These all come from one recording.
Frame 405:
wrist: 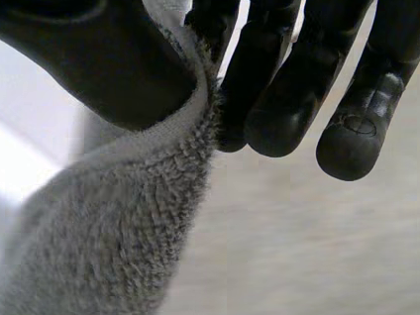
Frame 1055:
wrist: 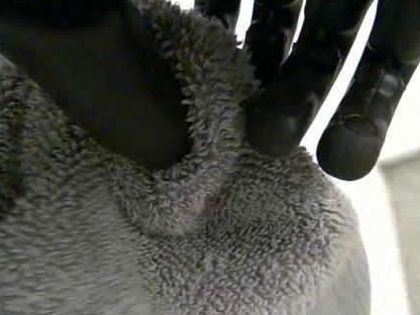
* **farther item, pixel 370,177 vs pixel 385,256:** Pixel 370,177.
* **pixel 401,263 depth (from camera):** 680 mm.
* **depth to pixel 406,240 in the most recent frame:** 703 mm.
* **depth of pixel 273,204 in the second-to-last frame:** 670 mm.
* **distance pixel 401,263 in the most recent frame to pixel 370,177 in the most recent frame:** 168 mm.
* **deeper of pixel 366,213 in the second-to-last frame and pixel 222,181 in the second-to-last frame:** Pixel 222,181 in the second-to-last frame.
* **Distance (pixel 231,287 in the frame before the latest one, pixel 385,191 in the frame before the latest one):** 288 mm.
